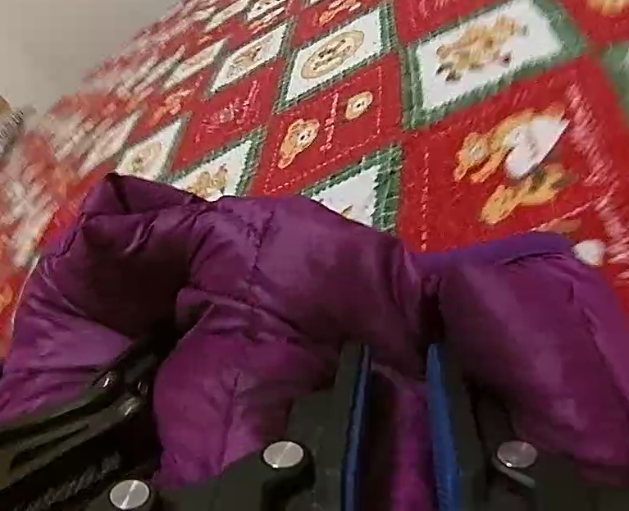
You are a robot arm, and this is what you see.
Along the viewing direction, how far away is point <465, 32> in centimeters?
Answer:
27.0
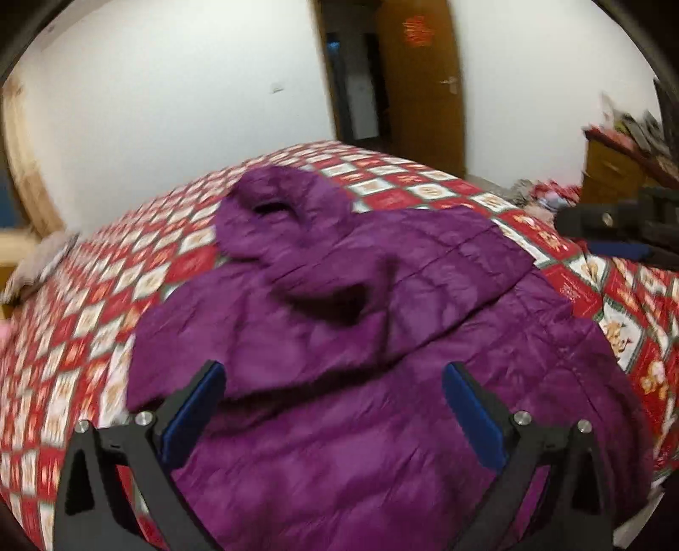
Along the viewing direction, how far away is point <461, 129> in centimeters?
Answer:
177.9
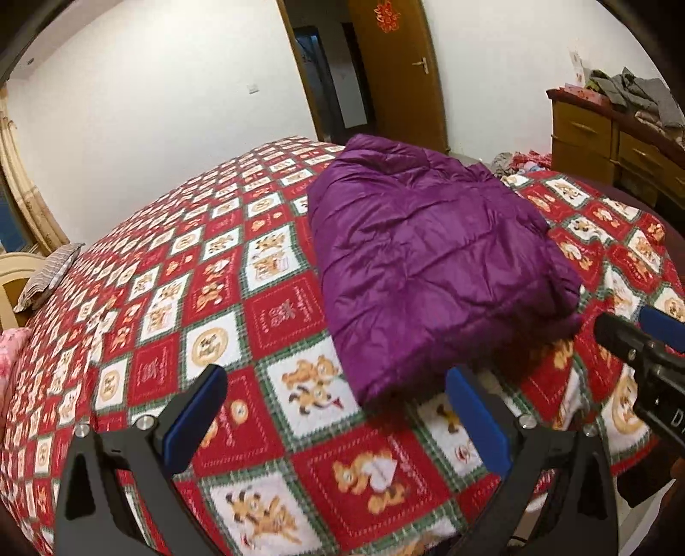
Along the viewing direction, how far away is point <303, 145> in centimeters?
Answer:
98.0
